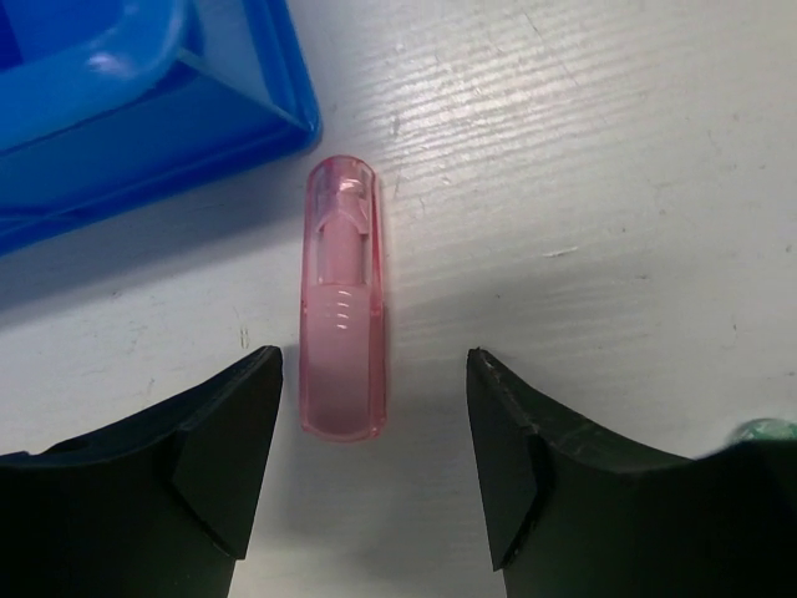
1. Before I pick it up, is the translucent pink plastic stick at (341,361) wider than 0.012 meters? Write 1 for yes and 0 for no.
1
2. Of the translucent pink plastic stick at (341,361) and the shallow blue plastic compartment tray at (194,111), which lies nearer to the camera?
Closer: the shallow blue plastic compartment tray
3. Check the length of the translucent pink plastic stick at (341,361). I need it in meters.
Around 0.085 meters long.
